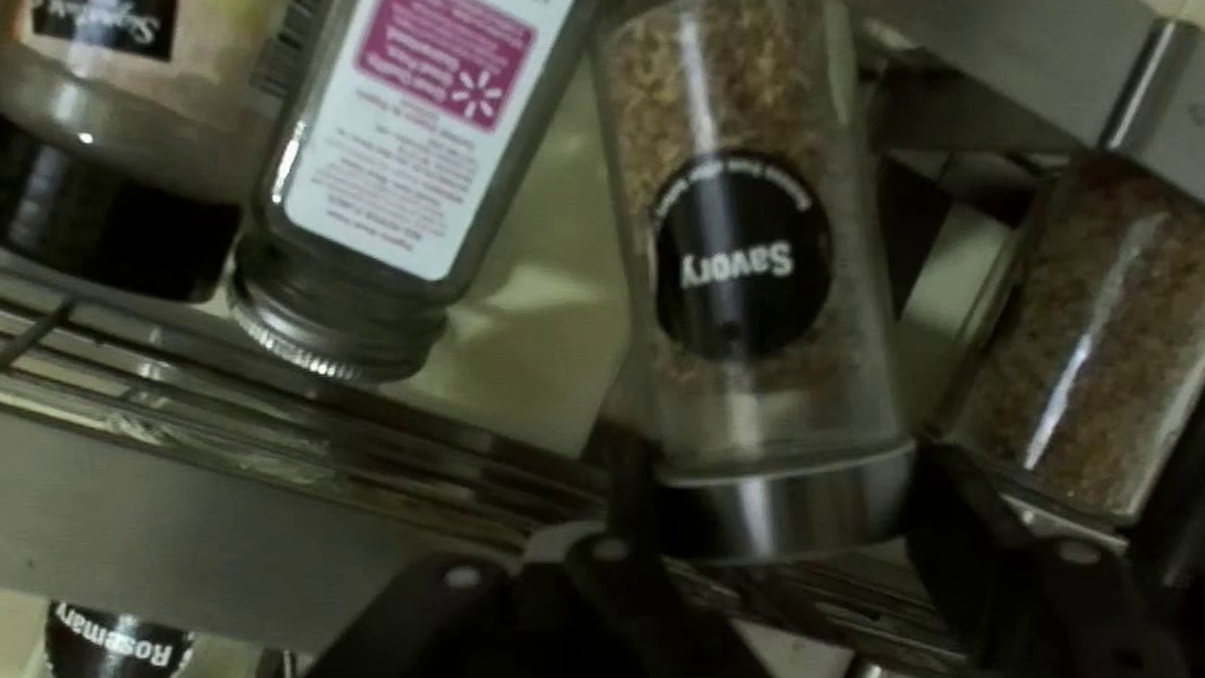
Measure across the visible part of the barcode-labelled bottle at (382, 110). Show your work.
Real span ~ 4.0 cm
Endpoints: (299, 75), (525, 172)
Apparent span = sqrt((525 - 299)**2 + (172 - 75)**2) = 246 px
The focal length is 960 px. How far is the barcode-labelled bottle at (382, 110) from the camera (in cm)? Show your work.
Depth = focal length * real span / apparent span = 960 * 4.0 / 246 = 15.6 cm
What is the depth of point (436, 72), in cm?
16.1
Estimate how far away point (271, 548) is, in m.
0.140
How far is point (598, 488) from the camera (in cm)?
24.6
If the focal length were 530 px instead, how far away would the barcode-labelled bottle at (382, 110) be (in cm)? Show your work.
Depth = focal length * real span / apparent span = 530 * 4.0 / 246 = 8.6 cm
